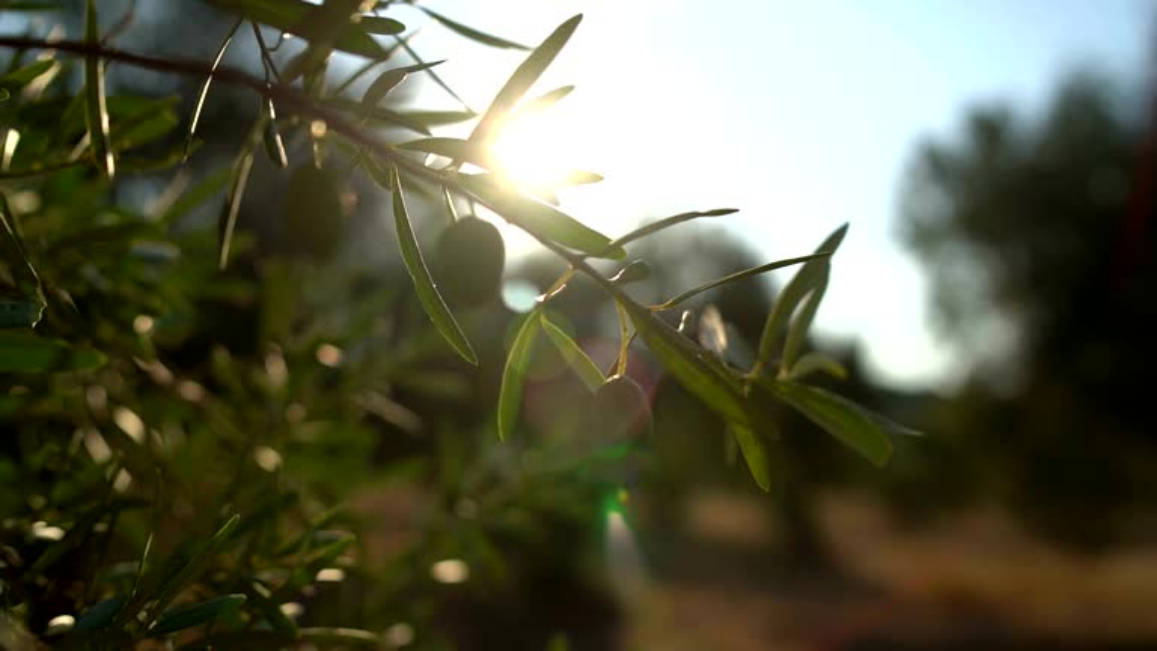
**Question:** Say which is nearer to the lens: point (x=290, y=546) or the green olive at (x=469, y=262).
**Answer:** The green olive at (x=469, y=262)

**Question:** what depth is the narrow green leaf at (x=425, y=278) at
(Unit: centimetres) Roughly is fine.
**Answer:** 32 cm

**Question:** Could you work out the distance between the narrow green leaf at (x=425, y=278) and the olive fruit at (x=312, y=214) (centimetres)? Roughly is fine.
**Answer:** 6 cm

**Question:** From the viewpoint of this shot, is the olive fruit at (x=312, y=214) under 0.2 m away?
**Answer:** No

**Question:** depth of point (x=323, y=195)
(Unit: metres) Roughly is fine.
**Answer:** 0.36 m

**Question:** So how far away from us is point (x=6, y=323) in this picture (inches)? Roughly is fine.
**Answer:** 12 in

